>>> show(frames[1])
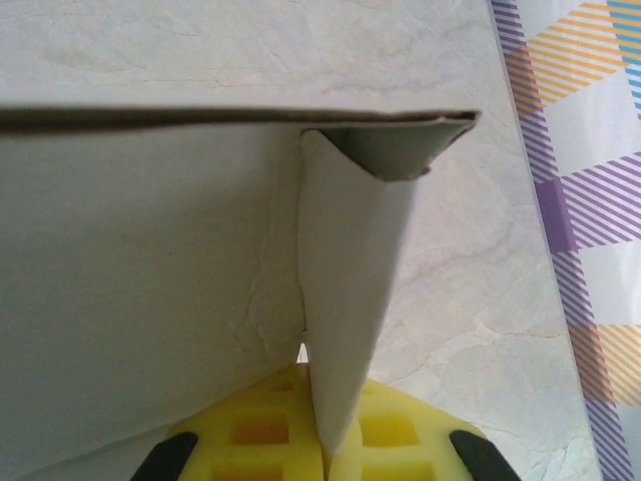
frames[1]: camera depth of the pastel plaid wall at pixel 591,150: 43.5 cm
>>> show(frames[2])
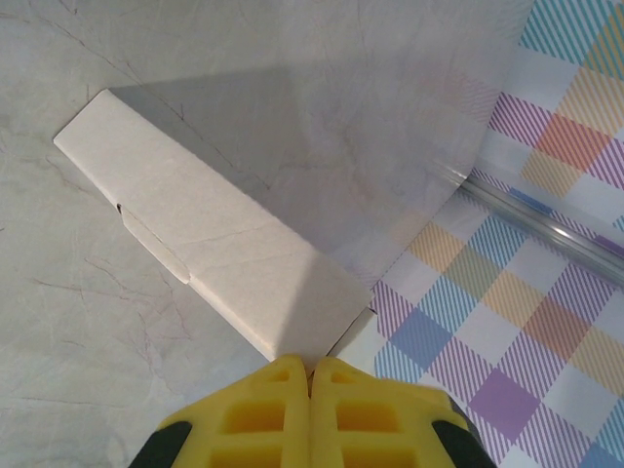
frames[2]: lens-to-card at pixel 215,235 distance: 11.1 cm
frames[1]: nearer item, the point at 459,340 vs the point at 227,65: The point at 227,65
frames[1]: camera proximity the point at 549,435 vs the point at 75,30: The point at 75,30
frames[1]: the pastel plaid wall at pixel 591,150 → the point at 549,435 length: 30.5 cm
